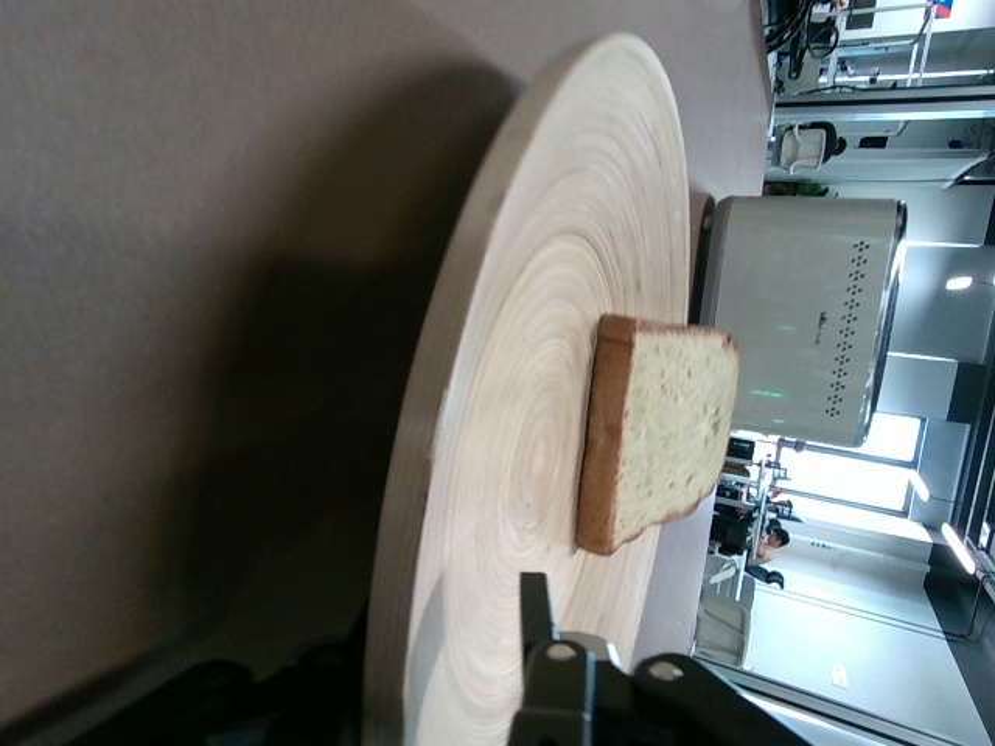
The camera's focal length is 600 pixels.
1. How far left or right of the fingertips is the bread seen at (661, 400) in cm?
9.3 right
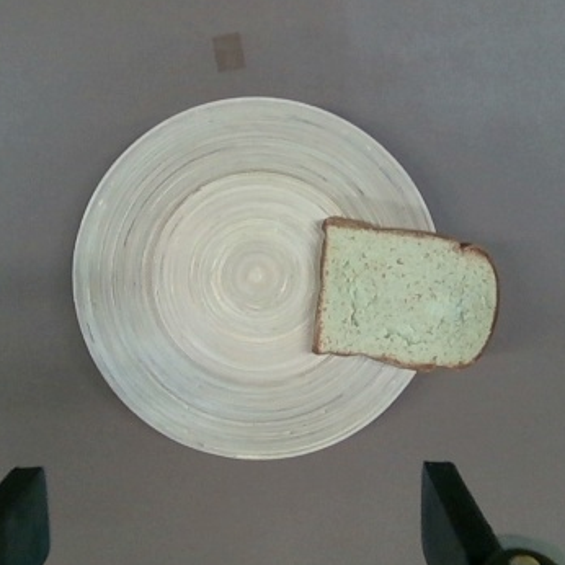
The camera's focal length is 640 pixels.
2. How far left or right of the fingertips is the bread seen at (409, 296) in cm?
11.4 right
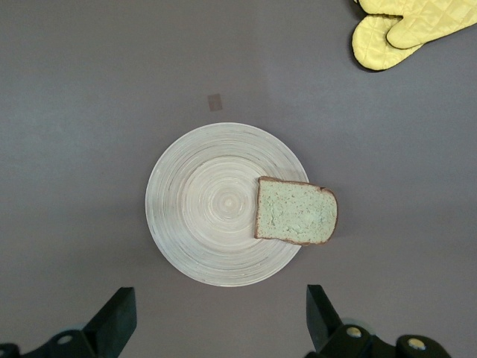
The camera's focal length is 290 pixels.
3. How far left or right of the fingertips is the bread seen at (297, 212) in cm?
10.8 right
